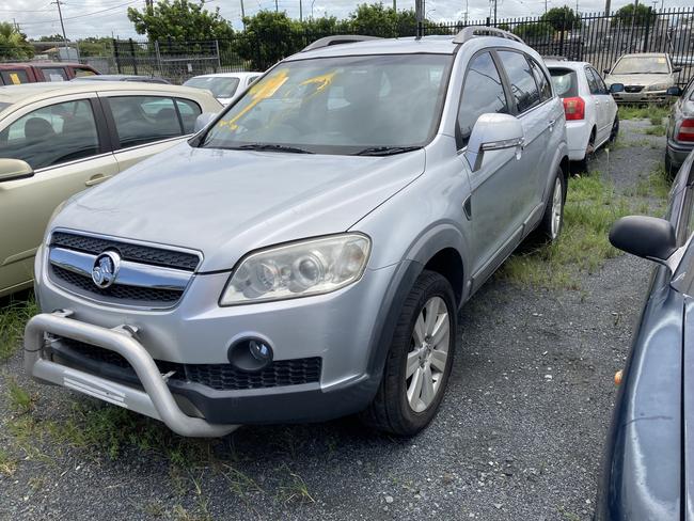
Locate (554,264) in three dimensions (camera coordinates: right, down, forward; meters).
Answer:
(1.66, 0.03, 4.71)

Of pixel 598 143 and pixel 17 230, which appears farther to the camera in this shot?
pixel 598 143

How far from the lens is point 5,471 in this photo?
257 cm

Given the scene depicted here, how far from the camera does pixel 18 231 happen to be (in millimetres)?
3781

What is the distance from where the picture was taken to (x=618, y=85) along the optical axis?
9273 mm

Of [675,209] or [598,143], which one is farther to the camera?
[598,143]

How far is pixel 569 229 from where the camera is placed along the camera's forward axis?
5.55m

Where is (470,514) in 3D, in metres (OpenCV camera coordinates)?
(0.47, 0.97, 2.25)

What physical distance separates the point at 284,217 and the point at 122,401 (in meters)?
0.93

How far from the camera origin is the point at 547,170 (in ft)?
14.6

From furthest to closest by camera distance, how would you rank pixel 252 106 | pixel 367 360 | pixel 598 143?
pixel 598 143, pixel 252 106, pixel 367 360

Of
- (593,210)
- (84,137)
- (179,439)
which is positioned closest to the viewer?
(179,439)

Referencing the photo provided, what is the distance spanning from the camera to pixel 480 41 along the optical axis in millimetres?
3752

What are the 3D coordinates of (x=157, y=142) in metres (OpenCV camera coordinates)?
(-1.58, -0.98, 4.91)

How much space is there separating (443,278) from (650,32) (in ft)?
74.1

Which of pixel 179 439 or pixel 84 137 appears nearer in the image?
pixel 179 439

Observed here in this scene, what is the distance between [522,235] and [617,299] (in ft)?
2.64

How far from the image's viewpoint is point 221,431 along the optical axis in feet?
7.33

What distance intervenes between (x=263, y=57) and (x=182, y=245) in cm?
2125

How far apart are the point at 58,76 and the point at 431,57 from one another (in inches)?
379

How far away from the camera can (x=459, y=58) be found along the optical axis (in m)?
3.34

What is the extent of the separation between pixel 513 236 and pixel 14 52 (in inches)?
1248

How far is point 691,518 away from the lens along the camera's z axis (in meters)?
1.17
